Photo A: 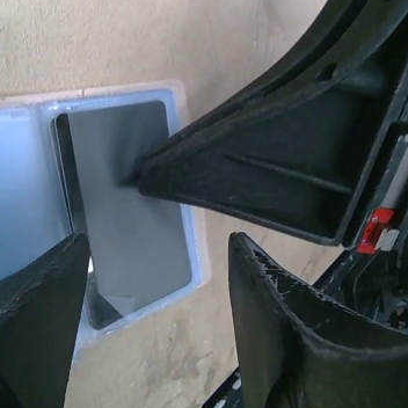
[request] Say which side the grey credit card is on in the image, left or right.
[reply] Left
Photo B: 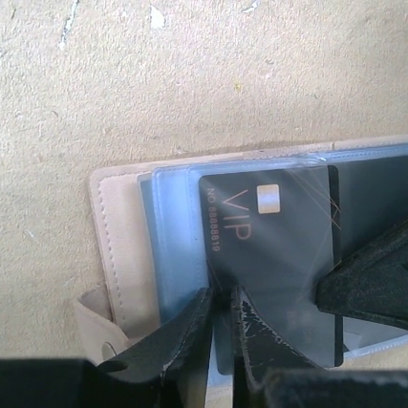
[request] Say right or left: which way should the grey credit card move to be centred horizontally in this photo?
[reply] Left
